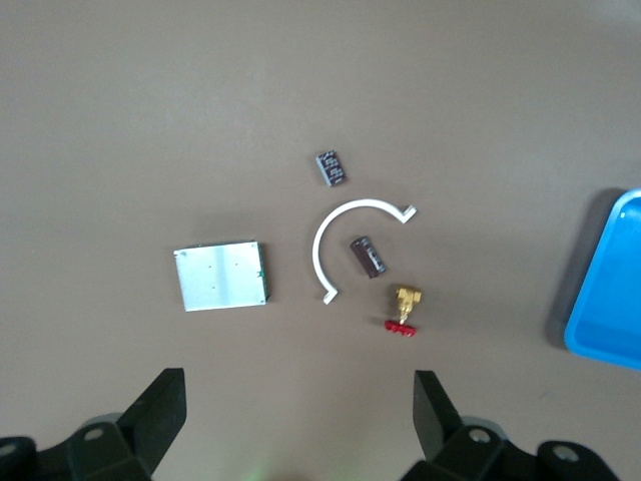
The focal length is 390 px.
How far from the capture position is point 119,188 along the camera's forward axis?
61.5 centimetres

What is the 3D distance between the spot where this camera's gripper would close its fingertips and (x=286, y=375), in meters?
0.52

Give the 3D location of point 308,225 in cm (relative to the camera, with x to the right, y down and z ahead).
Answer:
(-2.3, -3.0, 61.1)

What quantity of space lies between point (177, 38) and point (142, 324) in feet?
1.50

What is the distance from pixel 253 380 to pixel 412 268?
329mm

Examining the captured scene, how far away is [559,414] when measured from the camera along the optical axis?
65.0cm

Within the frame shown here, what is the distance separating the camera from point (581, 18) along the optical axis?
0.54 m

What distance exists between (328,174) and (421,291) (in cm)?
23.7

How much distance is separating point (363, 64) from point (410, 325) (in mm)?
408

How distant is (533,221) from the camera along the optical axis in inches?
23.36

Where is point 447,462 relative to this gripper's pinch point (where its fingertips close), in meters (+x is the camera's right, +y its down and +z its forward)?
(0.040, -0.009, -0.071)

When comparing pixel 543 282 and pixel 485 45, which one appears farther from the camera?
pixel 543 282

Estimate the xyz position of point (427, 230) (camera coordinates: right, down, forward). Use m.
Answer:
(0.161, -0.021, 0.604)

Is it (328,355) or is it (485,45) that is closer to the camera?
(485,45)

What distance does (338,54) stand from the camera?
562 millimetres

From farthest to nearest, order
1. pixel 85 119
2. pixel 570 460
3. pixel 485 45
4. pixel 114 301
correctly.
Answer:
1. pixel 114 301
2. pixel 85 119
3. pixel 485 45
4. pixel 570 460

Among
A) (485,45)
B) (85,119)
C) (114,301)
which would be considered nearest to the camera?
(485,45)

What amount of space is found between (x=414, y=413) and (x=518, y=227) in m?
0.53

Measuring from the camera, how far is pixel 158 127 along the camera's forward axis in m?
0.59

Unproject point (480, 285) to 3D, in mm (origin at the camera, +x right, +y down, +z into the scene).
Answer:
(249, 64, 615)

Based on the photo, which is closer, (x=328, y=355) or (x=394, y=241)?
(x=394, y=241)

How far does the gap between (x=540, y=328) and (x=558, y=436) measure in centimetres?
20.2

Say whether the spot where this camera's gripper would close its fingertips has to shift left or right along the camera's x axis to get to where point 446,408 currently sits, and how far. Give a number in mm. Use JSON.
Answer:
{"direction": "right", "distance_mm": 48}

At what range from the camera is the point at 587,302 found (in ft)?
2.00

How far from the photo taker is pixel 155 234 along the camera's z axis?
0.63 m

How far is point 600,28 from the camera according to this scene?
0.54 metres

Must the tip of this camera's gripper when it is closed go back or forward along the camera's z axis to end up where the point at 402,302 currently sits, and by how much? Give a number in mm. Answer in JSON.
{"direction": "forward", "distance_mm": 436}
